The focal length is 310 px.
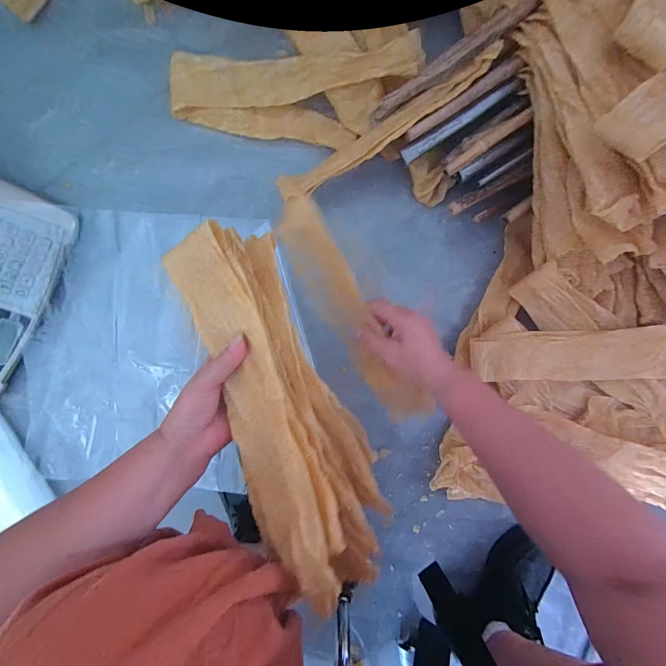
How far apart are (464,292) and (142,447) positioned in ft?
1.635

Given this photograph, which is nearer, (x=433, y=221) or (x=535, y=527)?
(x=535, y=527)

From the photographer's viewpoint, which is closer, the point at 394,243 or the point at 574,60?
the point at 574,60

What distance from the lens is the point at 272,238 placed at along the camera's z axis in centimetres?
32.6

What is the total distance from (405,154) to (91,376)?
2.018 feet

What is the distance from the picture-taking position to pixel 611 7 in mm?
337

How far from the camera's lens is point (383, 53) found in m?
0.437

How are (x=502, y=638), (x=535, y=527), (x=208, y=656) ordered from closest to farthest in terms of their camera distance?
(x=208, y=656)
(x=535, y=527)
(x=502, y=638)

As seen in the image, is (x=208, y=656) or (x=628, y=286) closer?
(x=208, y=656)

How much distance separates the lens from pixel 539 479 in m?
0.272

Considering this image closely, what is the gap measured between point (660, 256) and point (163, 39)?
2.545 feet

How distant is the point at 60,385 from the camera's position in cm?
53.0

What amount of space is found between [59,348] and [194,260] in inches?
16.12

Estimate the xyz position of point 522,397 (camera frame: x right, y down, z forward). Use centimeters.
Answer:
(29.2, 10.0, 48.0)

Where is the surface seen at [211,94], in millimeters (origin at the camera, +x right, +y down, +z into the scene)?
(-190, -373, 487)

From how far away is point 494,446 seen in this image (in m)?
0.298

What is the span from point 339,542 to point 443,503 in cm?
36.7

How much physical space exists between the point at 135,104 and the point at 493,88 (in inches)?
21.22

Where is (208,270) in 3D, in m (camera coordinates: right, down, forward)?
(-0.118, -0.060, 0.295)

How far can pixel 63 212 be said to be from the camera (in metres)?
0.483

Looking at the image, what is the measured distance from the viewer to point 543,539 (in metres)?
0.270

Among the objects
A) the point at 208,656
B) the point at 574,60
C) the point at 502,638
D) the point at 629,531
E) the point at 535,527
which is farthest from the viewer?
the point at 502,638

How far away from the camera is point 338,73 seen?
453 mm
